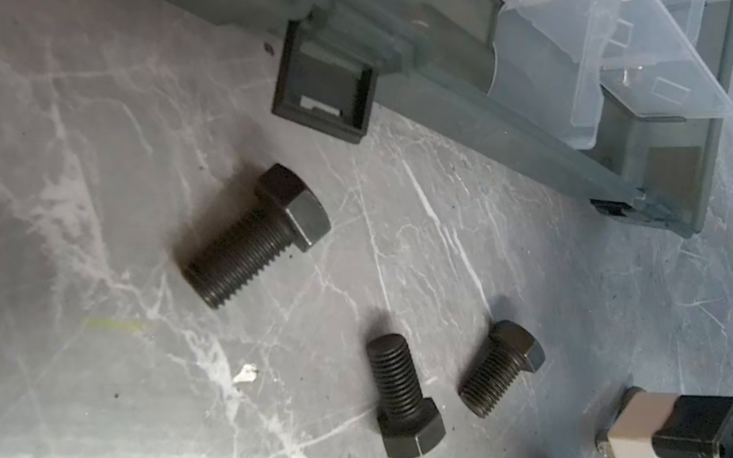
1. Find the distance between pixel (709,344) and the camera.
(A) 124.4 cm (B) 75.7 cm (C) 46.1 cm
C
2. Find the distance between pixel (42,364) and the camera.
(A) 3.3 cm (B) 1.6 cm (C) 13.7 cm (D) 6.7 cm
C
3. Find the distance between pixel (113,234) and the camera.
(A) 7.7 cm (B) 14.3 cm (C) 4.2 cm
B
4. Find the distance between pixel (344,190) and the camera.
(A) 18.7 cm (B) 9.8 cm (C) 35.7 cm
A
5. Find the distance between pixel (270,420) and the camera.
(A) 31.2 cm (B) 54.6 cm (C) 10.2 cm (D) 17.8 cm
D
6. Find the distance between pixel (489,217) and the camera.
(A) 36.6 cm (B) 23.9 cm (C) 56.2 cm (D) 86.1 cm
B
